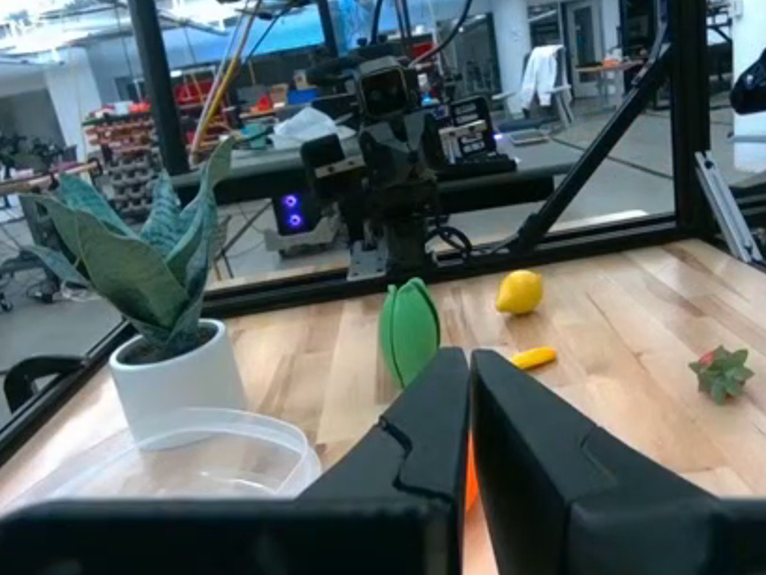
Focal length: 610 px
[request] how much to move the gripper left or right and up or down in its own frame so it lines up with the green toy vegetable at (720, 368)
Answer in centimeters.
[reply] right 20.4 / down 15.4
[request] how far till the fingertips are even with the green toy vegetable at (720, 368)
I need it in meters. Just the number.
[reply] 0.277
